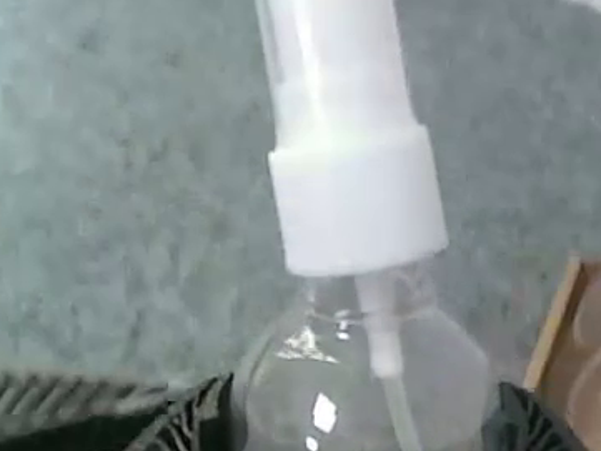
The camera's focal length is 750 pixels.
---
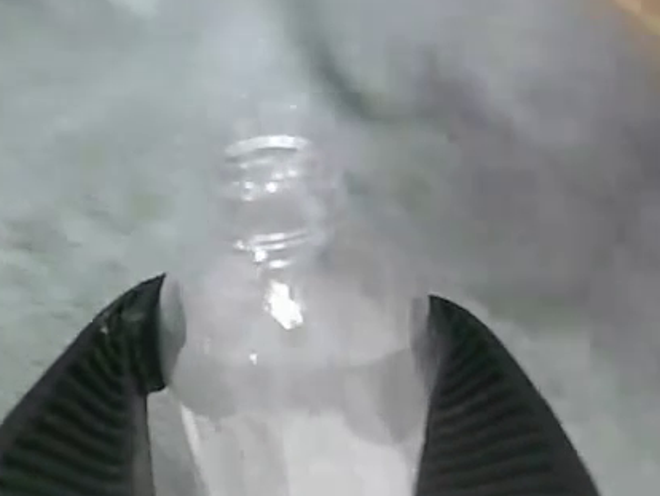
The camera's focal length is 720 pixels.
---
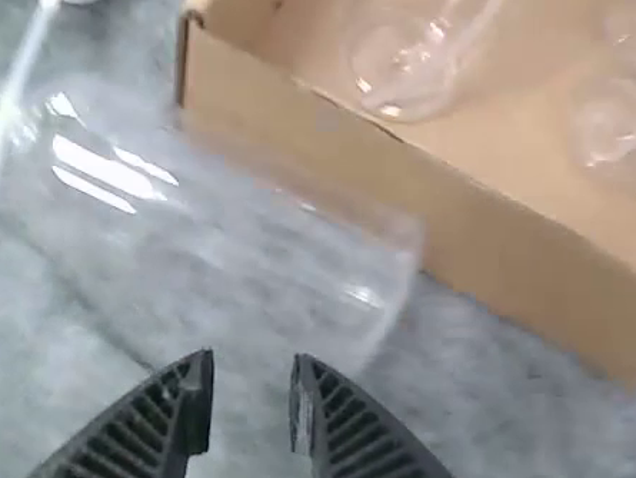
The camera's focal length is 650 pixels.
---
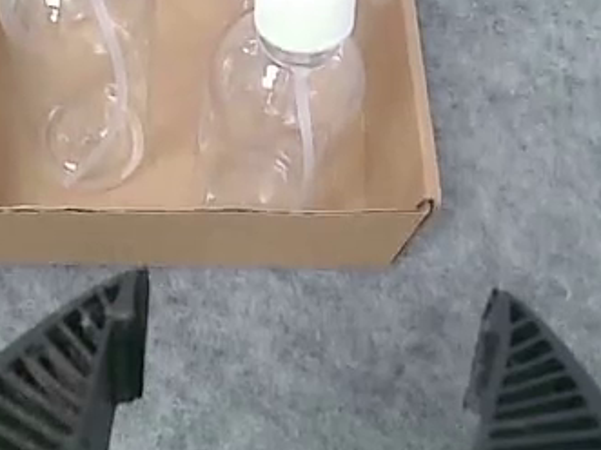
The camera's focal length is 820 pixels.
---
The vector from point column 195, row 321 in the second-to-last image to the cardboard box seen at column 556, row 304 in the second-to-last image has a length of 9.2 centimeters.
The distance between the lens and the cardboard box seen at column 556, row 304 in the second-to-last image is 16.8 centimeters.
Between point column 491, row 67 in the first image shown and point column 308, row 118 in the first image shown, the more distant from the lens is point column 491, row 67 in the first image shown.
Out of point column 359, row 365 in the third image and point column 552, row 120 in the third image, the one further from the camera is point column 552, row 120 in the third image.
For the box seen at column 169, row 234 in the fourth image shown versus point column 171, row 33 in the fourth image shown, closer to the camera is the box seen at column 169, row 234 in the fourth image shown.
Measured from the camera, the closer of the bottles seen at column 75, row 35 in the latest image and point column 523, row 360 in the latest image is point column 523, row 360 in the latest image.
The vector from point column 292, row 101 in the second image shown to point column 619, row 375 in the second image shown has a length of 10.0 centimeters.
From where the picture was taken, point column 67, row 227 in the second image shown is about 15.2 centimeters away.
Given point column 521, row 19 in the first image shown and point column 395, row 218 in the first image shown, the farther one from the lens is point column 521, row 19 in the first image shown.
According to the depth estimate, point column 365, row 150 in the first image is 10.8 centimeters from the camera.
